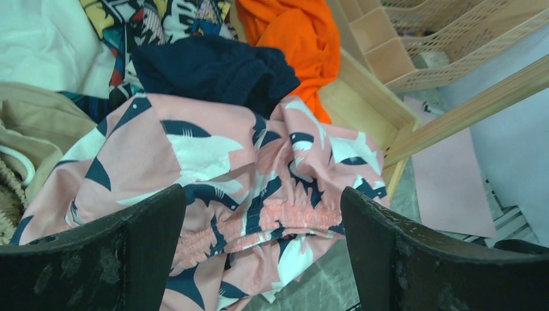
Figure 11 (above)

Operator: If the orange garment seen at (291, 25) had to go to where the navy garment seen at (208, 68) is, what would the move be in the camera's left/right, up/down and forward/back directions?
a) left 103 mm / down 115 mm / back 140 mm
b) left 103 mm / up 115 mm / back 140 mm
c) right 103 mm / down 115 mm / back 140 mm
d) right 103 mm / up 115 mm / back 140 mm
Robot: a
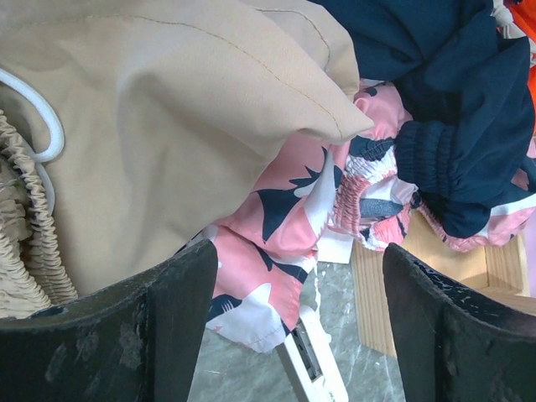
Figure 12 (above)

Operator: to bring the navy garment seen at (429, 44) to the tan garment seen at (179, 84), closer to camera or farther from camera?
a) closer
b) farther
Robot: a
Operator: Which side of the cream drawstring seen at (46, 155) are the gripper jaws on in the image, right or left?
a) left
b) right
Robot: b
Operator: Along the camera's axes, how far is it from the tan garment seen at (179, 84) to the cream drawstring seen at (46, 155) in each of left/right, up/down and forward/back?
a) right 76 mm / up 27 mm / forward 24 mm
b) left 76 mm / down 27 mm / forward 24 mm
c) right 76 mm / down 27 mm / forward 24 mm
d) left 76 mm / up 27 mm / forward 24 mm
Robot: b
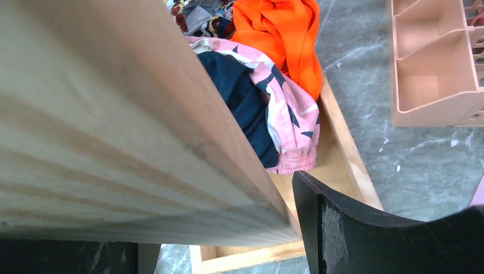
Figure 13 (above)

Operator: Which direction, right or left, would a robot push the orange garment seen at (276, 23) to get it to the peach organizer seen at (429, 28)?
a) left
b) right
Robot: b
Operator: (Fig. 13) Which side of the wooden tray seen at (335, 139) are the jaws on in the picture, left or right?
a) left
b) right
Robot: a
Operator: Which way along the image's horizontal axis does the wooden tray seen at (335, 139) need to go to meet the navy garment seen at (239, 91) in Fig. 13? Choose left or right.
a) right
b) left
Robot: b
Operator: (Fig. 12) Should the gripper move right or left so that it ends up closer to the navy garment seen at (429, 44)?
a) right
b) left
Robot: a
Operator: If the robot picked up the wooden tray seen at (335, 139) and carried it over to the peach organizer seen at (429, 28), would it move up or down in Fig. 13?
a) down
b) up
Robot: b
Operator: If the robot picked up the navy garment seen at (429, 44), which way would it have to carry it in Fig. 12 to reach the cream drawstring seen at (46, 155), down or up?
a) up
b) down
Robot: b
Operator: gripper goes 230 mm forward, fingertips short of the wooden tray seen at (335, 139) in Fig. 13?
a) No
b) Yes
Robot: a
